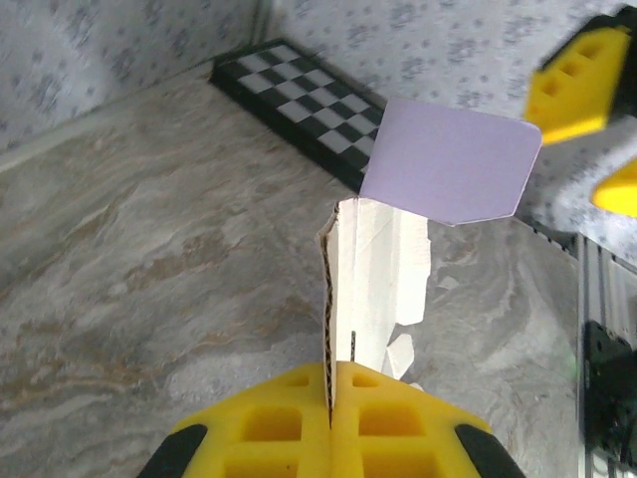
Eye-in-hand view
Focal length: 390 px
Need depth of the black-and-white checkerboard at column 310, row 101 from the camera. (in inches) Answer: 24.5 inches or so.
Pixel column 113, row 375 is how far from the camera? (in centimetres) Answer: The depth is 33.4 centimetres.
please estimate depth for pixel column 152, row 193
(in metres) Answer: That's 0.464 metres.
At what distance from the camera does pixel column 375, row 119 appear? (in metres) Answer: Depth: 0.655 metres.
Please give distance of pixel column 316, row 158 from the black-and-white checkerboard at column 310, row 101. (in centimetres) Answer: My estimate is 10.6 centimetres.
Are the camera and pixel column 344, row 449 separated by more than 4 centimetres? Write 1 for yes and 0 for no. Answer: 1
